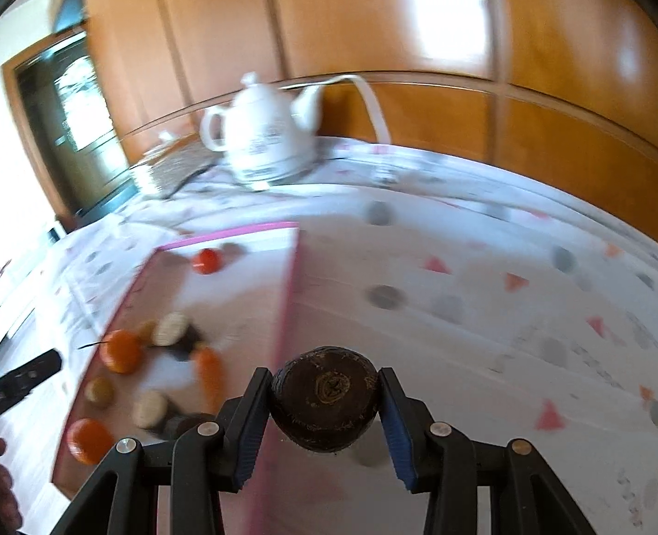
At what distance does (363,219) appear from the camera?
31.8cm

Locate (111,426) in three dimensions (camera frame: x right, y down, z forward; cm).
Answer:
(-18.7, 12.9, 16.2)

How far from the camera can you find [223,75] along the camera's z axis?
53.6 centimetres

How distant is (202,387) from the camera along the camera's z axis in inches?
7.35

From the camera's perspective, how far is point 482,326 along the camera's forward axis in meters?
0.20

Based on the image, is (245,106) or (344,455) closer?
(344,455)

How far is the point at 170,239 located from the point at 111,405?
256 millimetres

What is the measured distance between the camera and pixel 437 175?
393 mm

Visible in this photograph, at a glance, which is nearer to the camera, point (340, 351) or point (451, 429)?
point (451, 429)

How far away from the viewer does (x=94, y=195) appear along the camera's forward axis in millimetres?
2911

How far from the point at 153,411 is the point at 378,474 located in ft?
0.50

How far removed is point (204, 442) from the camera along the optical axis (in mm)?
63

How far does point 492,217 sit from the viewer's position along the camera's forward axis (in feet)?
0.91

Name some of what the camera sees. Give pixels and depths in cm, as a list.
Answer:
- pink-rimmed tray [283,309]: 20.3 cm
- dark brown round fruit [325,404]: 9.5 cm

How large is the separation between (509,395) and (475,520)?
15.7 centimetres

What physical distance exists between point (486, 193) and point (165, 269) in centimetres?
42.7

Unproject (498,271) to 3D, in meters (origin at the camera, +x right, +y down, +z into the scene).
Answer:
(0.166, 0.000, 0.244)

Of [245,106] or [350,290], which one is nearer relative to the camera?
[350,290]
